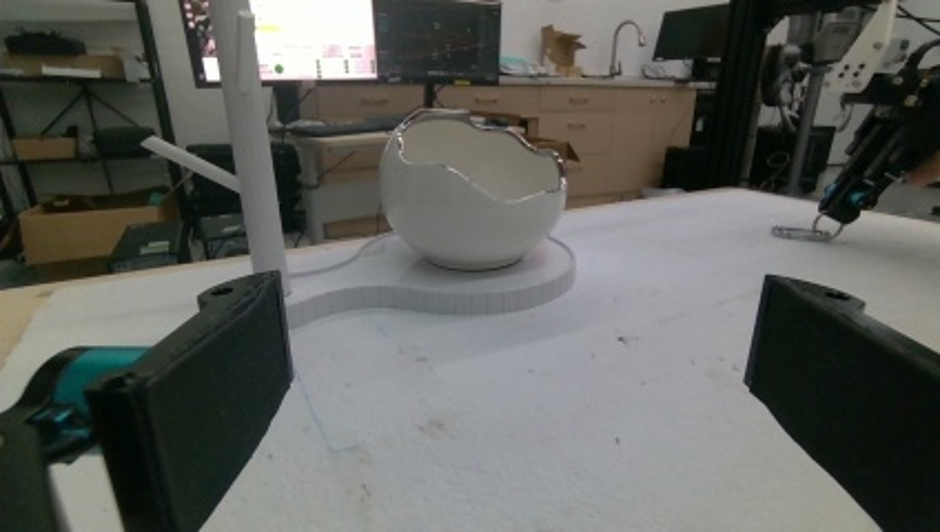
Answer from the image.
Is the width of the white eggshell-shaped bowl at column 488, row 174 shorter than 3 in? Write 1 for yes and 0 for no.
0
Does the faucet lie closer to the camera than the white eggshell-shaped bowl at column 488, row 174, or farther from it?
Farther.
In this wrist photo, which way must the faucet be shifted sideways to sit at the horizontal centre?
Left.
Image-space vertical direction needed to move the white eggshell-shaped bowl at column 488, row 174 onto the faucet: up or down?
Up.
